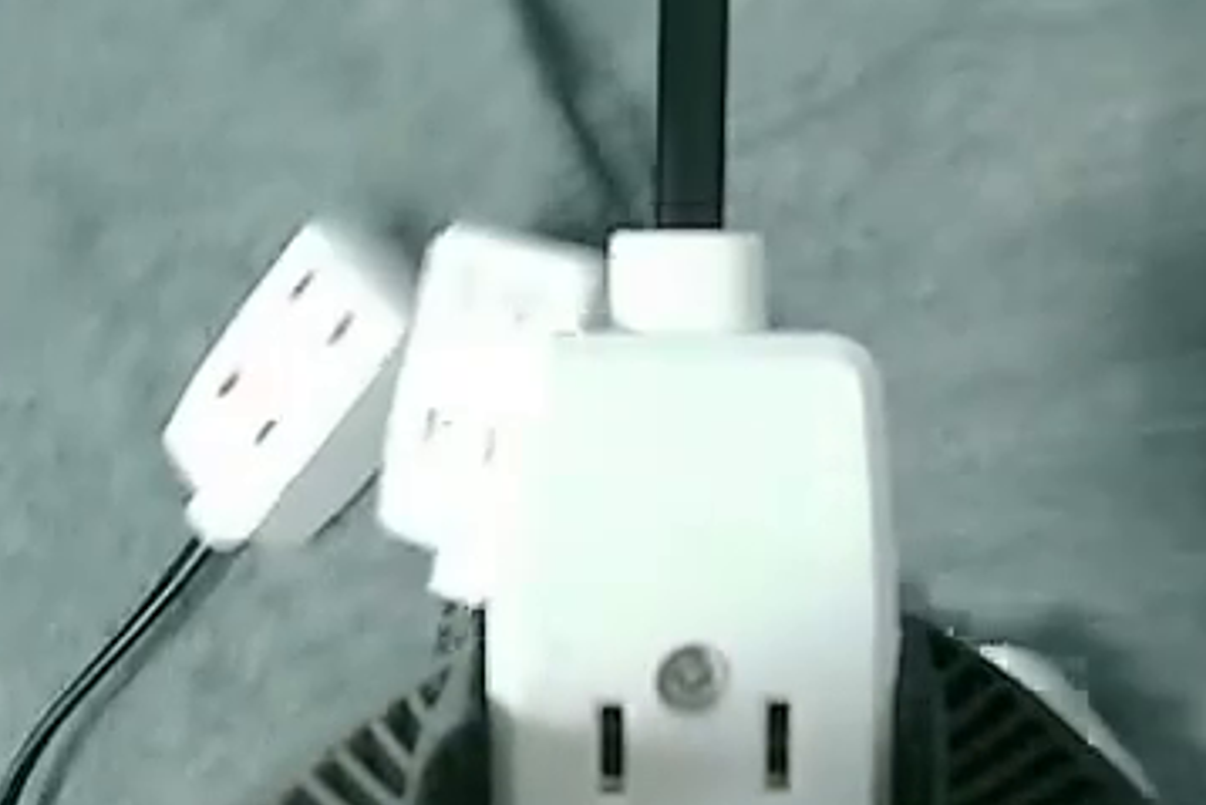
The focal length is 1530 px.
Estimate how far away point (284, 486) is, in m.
0.26
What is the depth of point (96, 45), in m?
0.34
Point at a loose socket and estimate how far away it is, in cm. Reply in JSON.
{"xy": [281, 382], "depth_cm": 26.4}
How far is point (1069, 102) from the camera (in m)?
0.22
